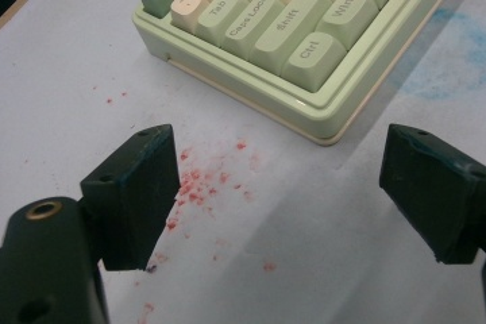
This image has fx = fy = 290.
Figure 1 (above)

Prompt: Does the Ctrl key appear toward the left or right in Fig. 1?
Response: right

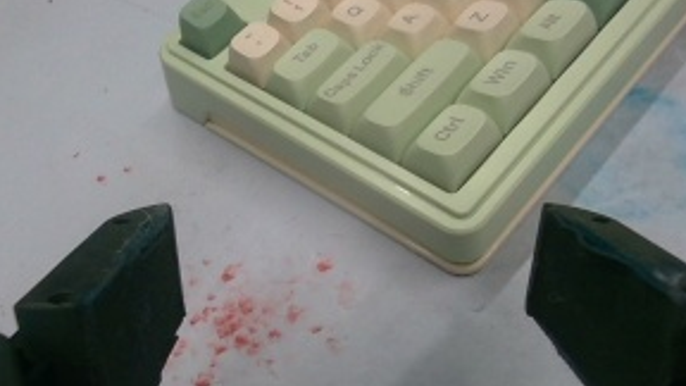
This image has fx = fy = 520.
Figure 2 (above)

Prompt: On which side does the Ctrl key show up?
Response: right

